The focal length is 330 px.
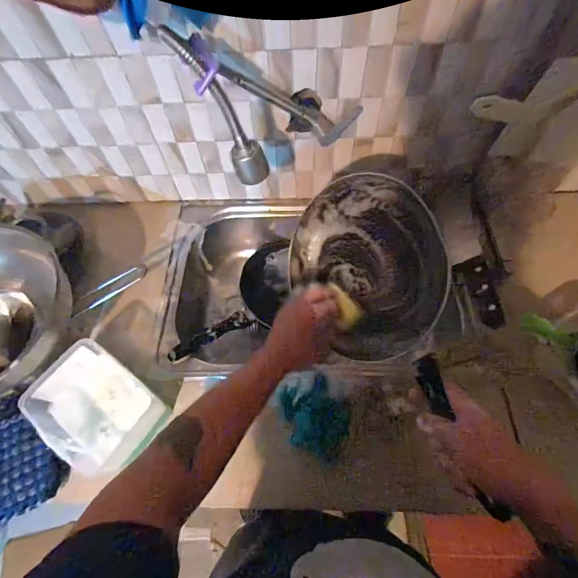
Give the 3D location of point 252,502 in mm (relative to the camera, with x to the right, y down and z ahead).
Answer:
(-53, 315, 486)

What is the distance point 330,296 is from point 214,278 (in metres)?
0.40

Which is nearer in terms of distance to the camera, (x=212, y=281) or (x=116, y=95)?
(x=116, y=95)

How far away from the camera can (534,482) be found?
0.48m

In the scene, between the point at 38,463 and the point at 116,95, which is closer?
the point at 38,463

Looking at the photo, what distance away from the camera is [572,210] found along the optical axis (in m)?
0.69

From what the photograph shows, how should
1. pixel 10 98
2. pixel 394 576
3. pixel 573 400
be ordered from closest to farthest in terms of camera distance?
1. pixel 394 576
2. pixel 573 400
3. pixel 10 98

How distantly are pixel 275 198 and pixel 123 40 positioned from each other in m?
0.38

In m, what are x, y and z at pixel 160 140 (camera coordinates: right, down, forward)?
(-0.245, -0.285, 0.630)

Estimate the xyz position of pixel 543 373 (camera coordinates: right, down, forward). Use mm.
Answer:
(389, 129, 505)

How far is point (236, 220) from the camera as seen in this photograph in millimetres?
843

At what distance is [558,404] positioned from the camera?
487 mm

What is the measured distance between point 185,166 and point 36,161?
29.4cm

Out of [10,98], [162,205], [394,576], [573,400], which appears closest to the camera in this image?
[394,576]

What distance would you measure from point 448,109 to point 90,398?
0.76 meters

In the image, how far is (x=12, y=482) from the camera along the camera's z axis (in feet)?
1.63

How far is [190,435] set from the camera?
31.4 centimetres

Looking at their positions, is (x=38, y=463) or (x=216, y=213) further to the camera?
(x=216, y=213)

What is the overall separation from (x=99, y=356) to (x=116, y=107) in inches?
17.08

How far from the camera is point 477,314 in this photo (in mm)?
562

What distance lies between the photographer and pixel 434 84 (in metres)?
0.55

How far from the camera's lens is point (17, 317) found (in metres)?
0.51

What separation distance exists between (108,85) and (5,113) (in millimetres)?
200
